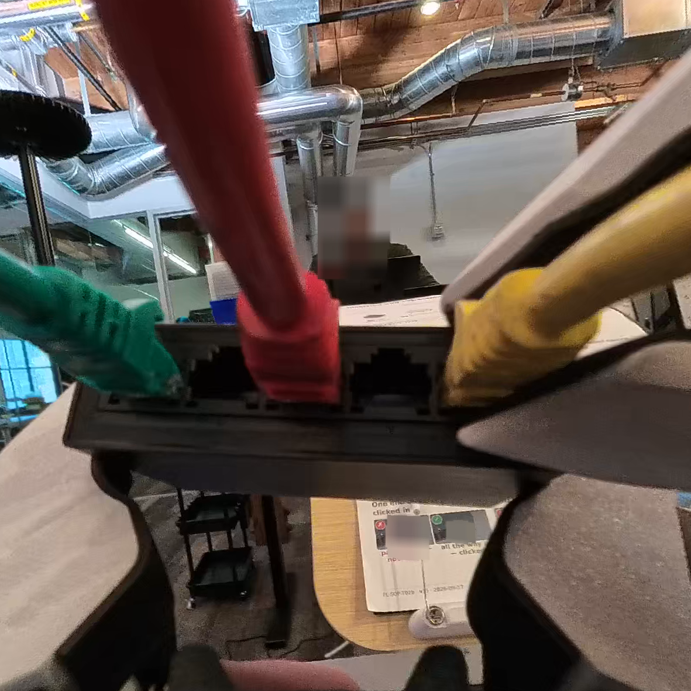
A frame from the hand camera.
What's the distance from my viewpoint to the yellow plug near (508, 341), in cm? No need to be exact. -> It's 5 centimeters away.
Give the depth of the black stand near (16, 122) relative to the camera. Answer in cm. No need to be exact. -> The depth is 150 centimeters.
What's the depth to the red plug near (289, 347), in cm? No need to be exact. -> Close to 6 centimeters.
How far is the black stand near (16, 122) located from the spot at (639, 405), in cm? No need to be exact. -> Approximately 191 centimeters.
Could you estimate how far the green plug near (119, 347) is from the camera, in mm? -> Roughly 63 millimeters.
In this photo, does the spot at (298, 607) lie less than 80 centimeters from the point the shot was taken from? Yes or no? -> No.
